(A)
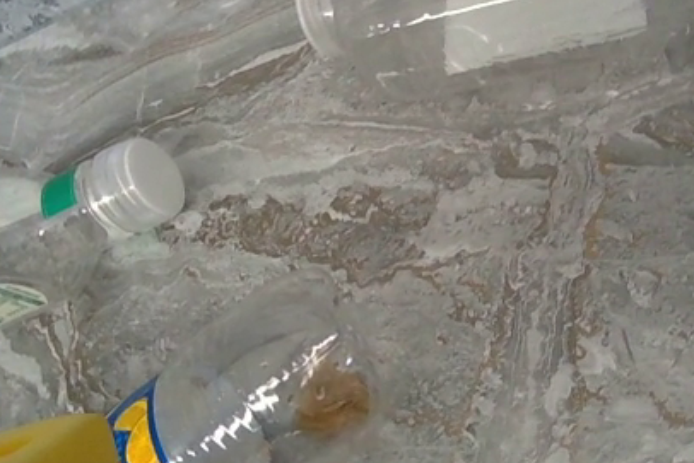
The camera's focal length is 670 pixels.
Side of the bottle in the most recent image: left.
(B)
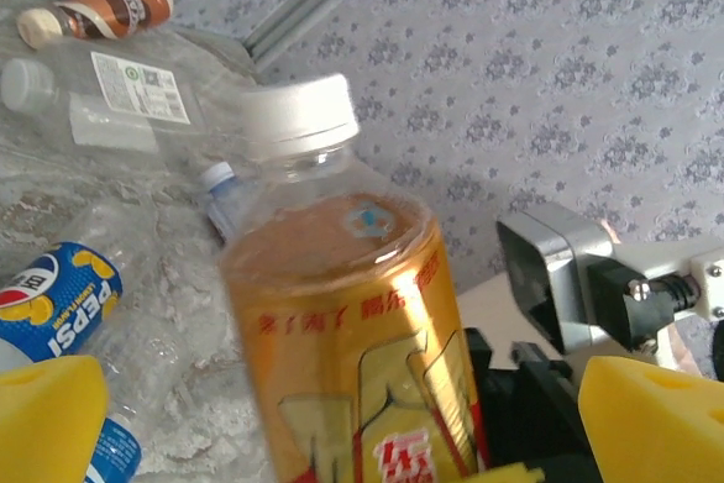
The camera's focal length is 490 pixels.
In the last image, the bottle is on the left.
